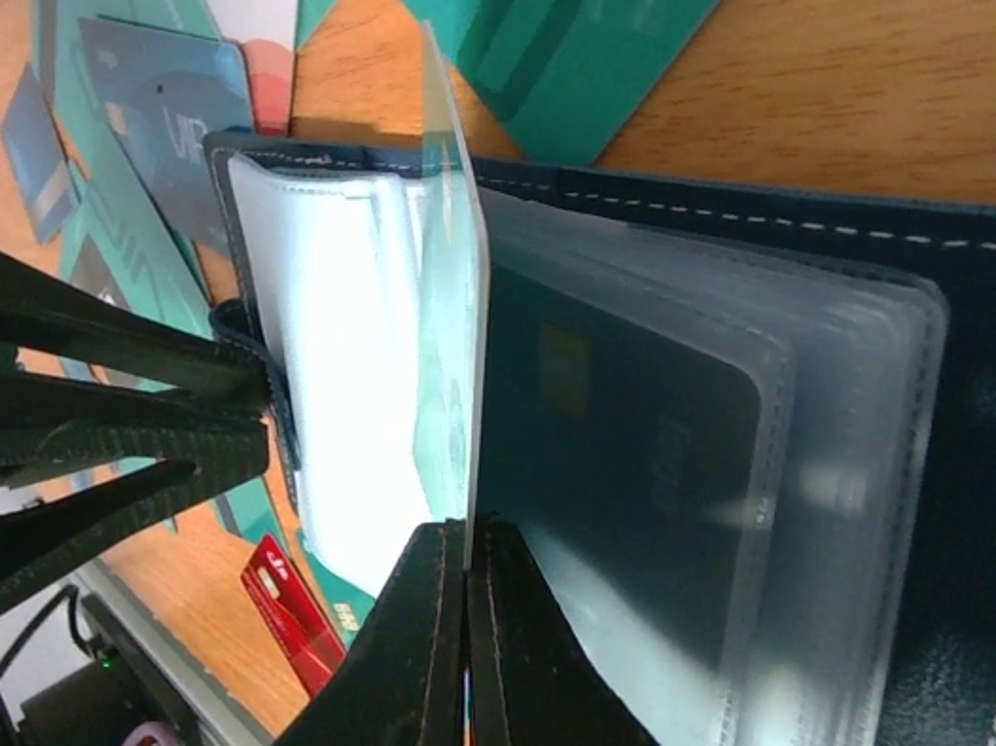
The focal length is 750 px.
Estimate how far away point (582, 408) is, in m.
0.100
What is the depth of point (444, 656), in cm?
6.3
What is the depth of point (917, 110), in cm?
6.7
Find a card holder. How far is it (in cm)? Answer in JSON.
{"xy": [985, 597], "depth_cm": 6.7}
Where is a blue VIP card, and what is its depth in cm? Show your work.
Location: (31, 137)
Edges: (14, 93), (60, 225)
Apparent span = √((60 - 14)² + (225 - 93)²) = 140 px
Actual span ≈ 5.4 cm
Depth = focal length · actual span / apparent span = 750 · 5.4 / 140 = 28.9 cm
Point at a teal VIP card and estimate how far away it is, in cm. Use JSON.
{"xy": [561, 42], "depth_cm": 9.3}
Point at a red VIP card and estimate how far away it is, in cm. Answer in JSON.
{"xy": [283, 597], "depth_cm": 23.6}
